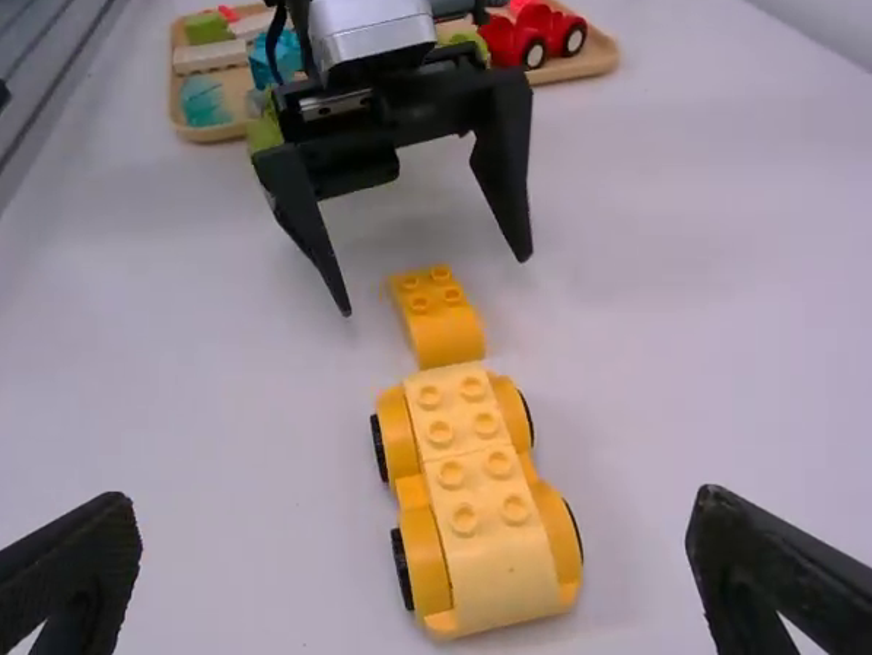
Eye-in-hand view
Does the block seen at column 442, row 326 appear on the left or right relative to the tool tip?
right
Is it an upward or downward move in the gripper's image to point at the black wheel seen at column 400, row 560?
down
What's the forward offset of the block seen at column 442, row 326 from the fingertips along the tool axis? (Unit: meters)
0.161 m
In which direction and by how much should the end effector translate sideways to align with the black wheel seen at column 400, row 560? (Unit: meters)
0.003 m to the left
